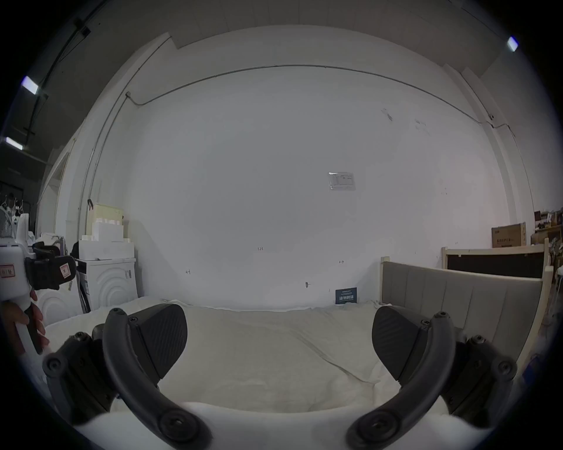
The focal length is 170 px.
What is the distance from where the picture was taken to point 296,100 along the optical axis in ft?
4.593

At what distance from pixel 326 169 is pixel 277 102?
35.80 inches

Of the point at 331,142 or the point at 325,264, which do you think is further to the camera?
the point at 331,142

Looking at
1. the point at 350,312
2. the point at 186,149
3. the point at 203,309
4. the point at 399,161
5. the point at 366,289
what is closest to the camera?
the point at 350,312

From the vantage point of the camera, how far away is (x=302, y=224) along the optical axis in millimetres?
1242

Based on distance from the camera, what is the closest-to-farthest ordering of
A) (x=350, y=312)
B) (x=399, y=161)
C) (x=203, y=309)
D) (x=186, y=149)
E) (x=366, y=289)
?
1. (x=350, y=312)
2. (x=203, y=309)
3. (x=366, y=289)
4. (x=399, y=161)
5. (x=186, y=149)

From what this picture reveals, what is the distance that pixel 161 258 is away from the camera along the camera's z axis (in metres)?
1.261

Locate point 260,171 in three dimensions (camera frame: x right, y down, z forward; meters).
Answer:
(-0.171, -0.436, 1.311)

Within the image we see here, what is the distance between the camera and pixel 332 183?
1273mm

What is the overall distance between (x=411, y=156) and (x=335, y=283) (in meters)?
1.467

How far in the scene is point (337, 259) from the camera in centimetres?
119.7

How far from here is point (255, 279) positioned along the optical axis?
3.943 feet

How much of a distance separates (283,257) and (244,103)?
158.4 centimetres

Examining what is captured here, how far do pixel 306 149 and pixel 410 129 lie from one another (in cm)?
131.4

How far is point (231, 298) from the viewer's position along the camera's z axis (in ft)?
3.893

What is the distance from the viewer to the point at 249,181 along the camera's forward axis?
130.4 cm

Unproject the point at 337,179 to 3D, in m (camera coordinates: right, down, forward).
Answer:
(0.455, -0.372, 1.276)

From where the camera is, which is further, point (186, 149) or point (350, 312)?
point (186, 149)

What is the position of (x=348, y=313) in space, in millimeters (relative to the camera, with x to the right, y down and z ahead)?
(428, 562, 915)

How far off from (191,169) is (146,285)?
48.90 inches

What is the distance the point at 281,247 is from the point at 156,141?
1.876 meters

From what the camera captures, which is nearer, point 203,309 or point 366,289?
point 203,309

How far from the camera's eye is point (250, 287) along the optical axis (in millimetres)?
1194
